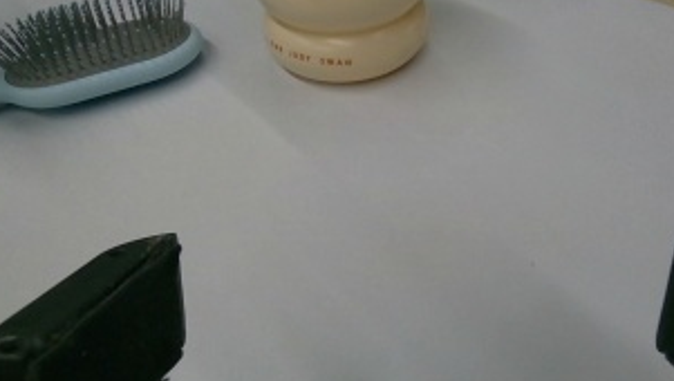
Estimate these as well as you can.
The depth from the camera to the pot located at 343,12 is 10.1 inches.
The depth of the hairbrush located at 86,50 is 12.0 inches.
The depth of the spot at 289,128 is 10.8 inches.
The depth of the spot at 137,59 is 11.8 inches.
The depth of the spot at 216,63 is 12.8 inches.
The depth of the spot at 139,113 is 11.7 inches.
